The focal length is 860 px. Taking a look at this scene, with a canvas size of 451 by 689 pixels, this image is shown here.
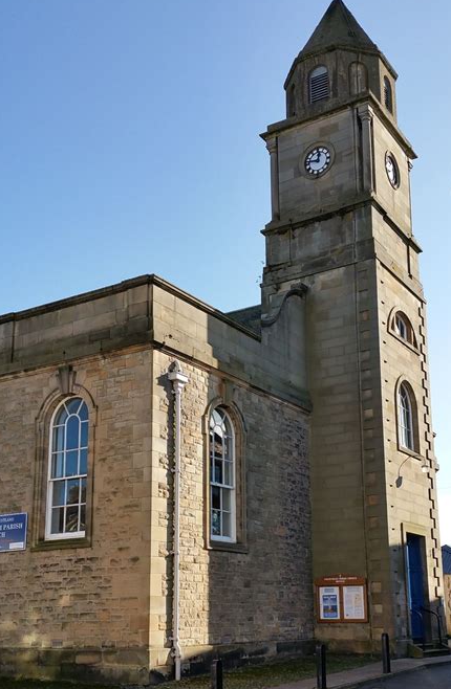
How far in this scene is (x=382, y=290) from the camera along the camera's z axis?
895 inches

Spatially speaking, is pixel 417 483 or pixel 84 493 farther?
pixel 417 483

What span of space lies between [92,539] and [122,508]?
0.85m

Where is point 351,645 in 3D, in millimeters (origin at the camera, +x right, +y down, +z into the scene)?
(2932, 6994, 20034)

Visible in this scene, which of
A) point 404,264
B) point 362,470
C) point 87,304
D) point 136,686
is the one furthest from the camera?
point 404,264

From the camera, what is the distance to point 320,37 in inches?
1031

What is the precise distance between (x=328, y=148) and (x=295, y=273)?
3.91 meters

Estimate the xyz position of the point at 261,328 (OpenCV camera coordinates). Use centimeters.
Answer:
(89, -40, 2120)

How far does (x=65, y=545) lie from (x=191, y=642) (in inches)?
118

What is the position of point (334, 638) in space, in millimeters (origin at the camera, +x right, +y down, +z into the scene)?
(2560, 6936, 20362)

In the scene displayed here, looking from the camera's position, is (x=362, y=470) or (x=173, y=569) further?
(x=362, y=470)

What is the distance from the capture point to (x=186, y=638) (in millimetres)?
16111

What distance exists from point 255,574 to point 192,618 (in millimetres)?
2784

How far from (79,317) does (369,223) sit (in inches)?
351

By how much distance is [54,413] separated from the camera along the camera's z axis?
17823 mm

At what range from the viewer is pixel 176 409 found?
1694 cm

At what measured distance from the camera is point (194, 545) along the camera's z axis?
55.3ft

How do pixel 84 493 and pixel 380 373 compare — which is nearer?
pixel 84 493

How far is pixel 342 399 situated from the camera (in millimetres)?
21924

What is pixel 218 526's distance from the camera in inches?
720

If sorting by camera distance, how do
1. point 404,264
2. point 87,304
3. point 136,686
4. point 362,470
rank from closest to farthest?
point 136,686 → point 87,304 → point 362,470 → point 404,264

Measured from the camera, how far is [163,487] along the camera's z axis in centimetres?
1621

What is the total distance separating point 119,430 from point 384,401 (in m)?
7.74
